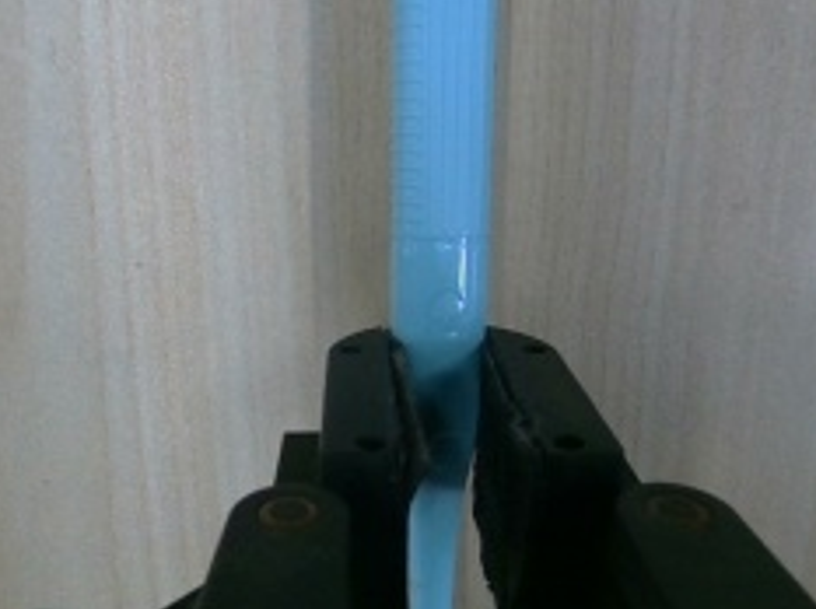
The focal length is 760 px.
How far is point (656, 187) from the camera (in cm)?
11.6
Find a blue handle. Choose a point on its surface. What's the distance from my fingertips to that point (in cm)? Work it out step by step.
Where the fingertips would meet: at (439, 386), depth ≈ 11.4 cm
Blue handle: at (446, 127), depth ≈ 8.6 cm
Forward = object depth - fingertip depth = 8.6 - 11.4 = -2.8 cm
Right of the fingertips ≈ -0.2 cm
Down from the fingertips ≈ -3.1 cm
Straight-line distance = sqrt(forward^2 + right^2 + down^2) = sqrt((-2.8)^2 + (-0.2)^2 + (-3.1)^2) = 4.2 cm
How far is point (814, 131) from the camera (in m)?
0.114
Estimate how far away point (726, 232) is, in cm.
11.8
